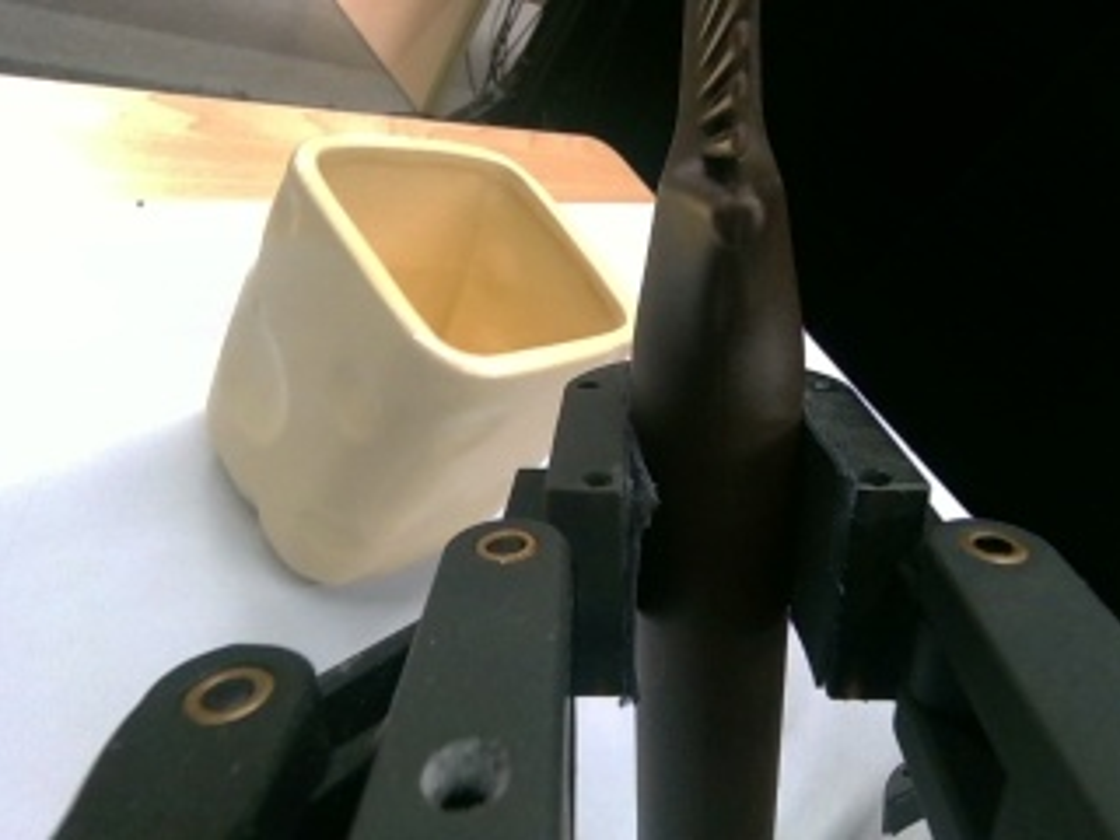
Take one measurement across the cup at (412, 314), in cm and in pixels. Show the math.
True span ≈ 13.1 cm
Edge pixels: (260, 513), (522, 172)
Span in the image = √((522 − 260)² + (513 − 172)²) = 430 px
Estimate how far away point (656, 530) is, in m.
0.09
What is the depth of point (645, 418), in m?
0.09
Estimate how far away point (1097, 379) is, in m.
1.04
